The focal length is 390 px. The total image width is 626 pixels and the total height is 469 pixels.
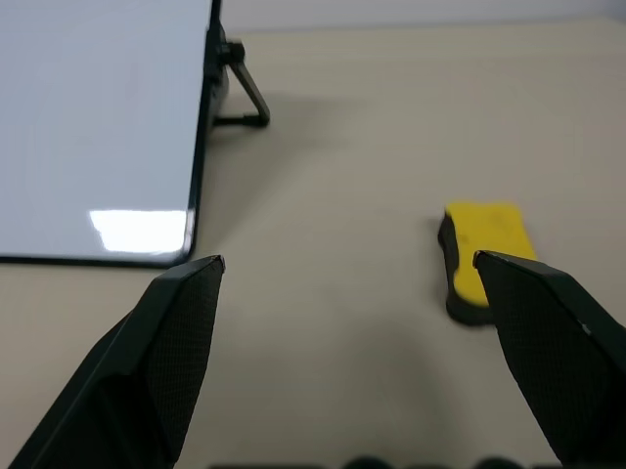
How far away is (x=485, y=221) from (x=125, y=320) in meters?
0.17

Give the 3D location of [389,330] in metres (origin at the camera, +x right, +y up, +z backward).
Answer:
(0.036, -0.042, -0.169)

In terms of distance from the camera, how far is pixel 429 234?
0.21 meters

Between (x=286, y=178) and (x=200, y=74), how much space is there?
0.08 meters

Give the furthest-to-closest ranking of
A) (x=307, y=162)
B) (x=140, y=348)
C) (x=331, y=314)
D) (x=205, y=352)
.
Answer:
(x=307, y=162), (x=331, y=314), (x=205, y=352), (x=140, y=348)

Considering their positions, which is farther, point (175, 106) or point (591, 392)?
point (175, 106)

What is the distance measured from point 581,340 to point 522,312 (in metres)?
0.02

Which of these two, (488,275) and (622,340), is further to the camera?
(488,275)

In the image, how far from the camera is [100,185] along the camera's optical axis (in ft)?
0.67

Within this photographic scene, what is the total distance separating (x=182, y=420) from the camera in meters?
0.07

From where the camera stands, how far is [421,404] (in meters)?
0.14

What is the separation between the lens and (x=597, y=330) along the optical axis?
0.207 feet

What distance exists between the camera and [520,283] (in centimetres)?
8.1

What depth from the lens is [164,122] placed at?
21.0 cm

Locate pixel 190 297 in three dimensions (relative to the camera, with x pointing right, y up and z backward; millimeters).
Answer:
(-24, -13, -78)

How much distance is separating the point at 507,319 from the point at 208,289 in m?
0.07

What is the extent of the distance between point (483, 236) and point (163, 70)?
19.3 cm

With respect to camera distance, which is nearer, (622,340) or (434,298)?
(622,340)

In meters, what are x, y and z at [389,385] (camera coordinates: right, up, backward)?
(0.031, -0.057, -0.146)

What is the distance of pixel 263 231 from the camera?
222 mm

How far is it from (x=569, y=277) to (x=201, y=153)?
18.1cm

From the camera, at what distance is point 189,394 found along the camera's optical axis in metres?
0.08

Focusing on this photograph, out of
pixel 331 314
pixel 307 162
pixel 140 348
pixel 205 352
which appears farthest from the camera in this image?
pixel 307 162
